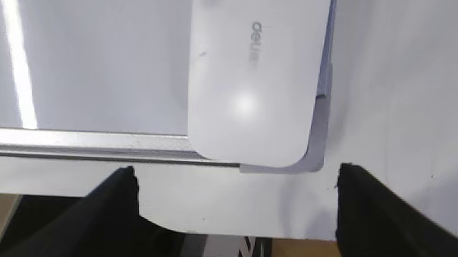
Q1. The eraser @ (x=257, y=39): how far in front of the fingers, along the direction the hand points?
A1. 3.1 inches more.

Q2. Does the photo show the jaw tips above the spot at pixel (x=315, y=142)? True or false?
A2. False.

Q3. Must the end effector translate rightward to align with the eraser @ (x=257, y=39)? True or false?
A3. true

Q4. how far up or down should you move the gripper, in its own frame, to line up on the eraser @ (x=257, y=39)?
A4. Move 1.0 inches up.

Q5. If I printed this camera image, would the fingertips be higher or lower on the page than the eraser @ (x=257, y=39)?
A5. The fingertips are lower in the camera image.

